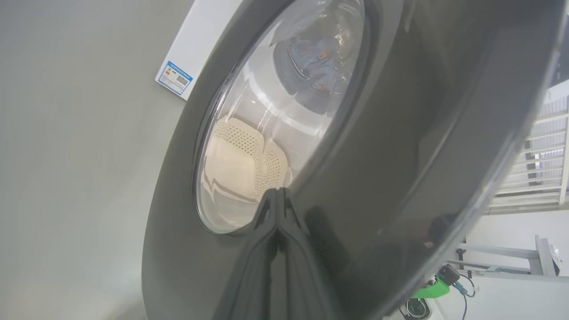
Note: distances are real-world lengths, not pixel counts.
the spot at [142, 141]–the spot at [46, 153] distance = 18.6 cm
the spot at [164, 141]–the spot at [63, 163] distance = 21.5 cm
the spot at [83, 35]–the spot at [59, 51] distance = 7.4 cm
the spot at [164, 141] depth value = 59.0 cm
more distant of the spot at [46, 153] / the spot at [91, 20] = The spot at [91, 20]
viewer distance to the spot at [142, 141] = 55.6 cm
